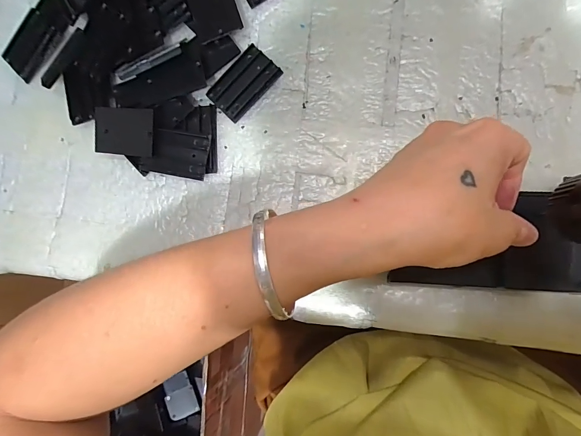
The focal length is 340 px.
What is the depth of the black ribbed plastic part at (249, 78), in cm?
27.0
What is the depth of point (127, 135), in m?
0.264
